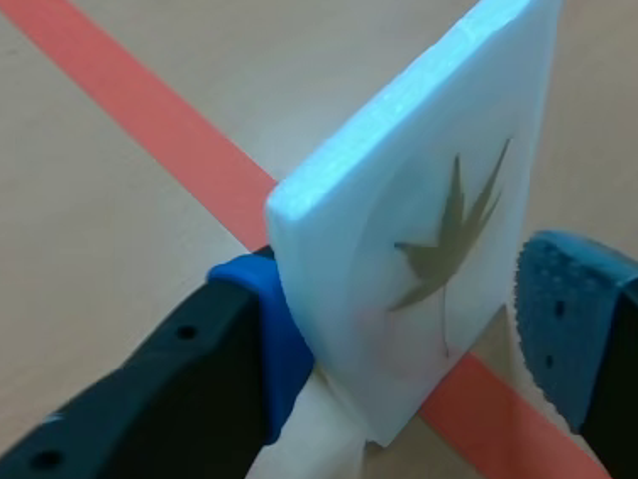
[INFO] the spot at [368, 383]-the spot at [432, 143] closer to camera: The spot at [432, 143].
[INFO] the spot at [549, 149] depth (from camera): 18.2 centimetres.
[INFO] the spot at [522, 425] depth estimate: 14.3 centimetres.
